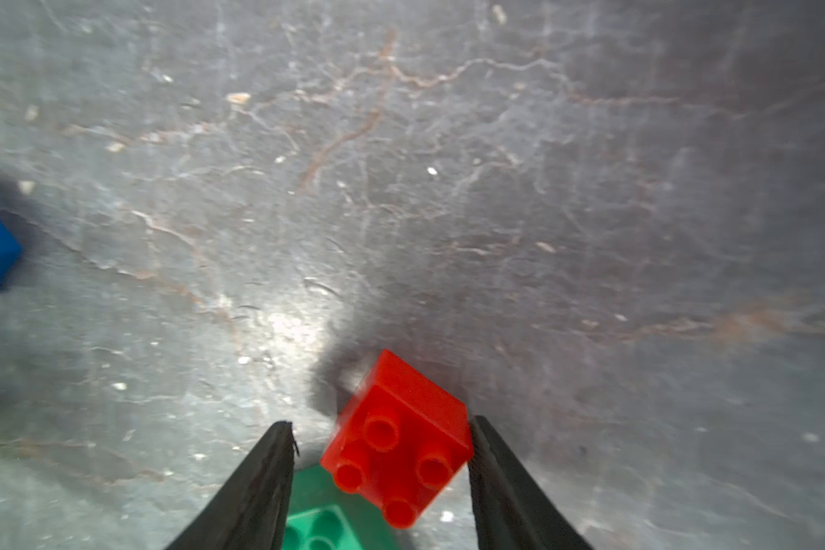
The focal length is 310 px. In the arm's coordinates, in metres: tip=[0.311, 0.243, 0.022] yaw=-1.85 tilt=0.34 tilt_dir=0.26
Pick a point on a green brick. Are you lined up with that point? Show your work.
Green brick: pixel (335, 524)
Spot straight below the gripper: (378, 448)
Gap right in the image ~ -0.013 m
Gap up in the image ~ -0.024 m
Image right, in the arm's axes = (cos(yaw), sin(yaw)) = (cos(-1.85), sin(-1.85)) = (-0.276, -0.961)
Image up, in the arm's axes = (-sin(yaw), cos(yaw)) = (0.961, -0.276)
Move = gap right * image right + gap up * image up = -0.013 * (-0.276, -0.961) + (-0.024) * (0.961, -0.276) = (-0.019, 0.019) m
New position = tip + move = (0.311, 0.243) + (-0.019, 0.019) = (0.292, 0.262) m
Distance to move = sqrt((-0.019)**2 + 0.019**2) = 0.027 m
Lined up (within 0.02 m)? 0.027 >= 0.02, so no
